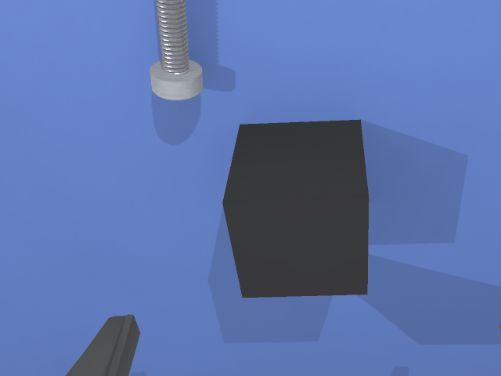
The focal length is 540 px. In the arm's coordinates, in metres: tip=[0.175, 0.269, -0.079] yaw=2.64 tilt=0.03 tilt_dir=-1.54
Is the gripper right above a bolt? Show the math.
Bolt: pixel (175, 63)
Spot straight below the gripper: (320, 281)
Error right in the picture: about -0.031 m
Error up in the picture: about 0.046 m
Picture right, in the arm's axes = (cos(yaw), sin(yaw)) = (cos(2.64), sin(2.64)) = (-0.877, 0.481)
Picture up, in the arm's axes = (-sin(yaw), cos(yaw)) = (-0.481, -0.877)
Move = error right * picture right + error up * picture up = -0.031 * (-0.877, 0.481) + 0.046 * (-0.481, -0.877) = (0.005, -0.055) m
New position = tip + move = (0.175, 0.269) + (0.005, -0.055) = (0.180, 0.214) m
Length of the move = sqrt(0.005^2 + (-0.055)^2) = 0.055 m
Lined up (within 0.02 m)? 0.055 >= 0.02, so no
